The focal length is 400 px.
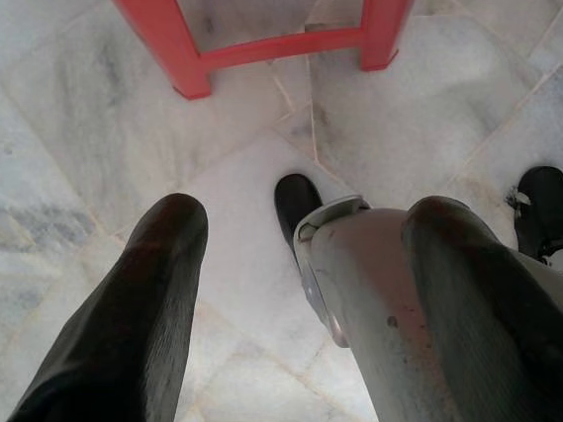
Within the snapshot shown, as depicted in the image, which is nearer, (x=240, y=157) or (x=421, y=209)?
(x=421, y=209)

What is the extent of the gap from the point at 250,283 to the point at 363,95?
34.3cm

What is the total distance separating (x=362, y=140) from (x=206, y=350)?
421 millimetres

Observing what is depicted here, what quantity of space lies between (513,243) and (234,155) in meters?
0.457

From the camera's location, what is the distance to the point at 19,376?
0.676m

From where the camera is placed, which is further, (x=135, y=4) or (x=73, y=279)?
(x=73, y=279)

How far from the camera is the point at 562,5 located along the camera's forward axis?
0.591 meters

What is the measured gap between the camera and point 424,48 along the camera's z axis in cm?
60.3

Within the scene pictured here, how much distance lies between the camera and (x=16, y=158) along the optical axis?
0.641 metres

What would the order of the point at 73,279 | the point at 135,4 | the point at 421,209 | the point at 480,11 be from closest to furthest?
the point at 421,209
the point at 135,4
the point at 480,11
the point at 73,279

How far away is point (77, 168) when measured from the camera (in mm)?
636

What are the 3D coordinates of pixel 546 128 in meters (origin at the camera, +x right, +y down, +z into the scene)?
(0.403, -0.125, 0.605)

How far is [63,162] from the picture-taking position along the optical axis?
25.06 inches

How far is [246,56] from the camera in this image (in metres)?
0.498

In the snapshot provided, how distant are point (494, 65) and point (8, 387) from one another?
3.135 feet

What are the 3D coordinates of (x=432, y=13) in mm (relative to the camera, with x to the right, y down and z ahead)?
(229, -300, 598)

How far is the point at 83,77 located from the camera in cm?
62.2

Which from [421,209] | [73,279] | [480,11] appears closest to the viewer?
[421,209]

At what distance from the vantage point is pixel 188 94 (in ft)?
1.930

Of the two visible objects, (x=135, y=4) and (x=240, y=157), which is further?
(x=240, y=157)

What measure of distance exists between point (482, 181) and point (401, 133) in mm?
145

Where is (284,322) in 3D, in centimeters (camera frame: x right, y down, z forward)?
(0.5, 18.0, 64.3)

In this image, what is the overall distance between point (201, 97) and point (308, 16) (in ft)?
0.670
